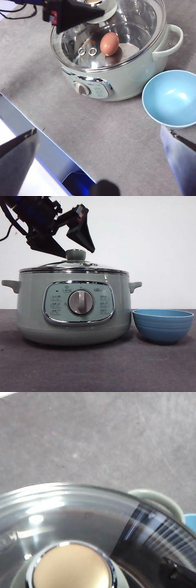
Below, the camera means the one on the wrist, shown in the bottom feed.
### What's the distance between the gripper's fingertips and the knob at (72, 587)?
15 mm

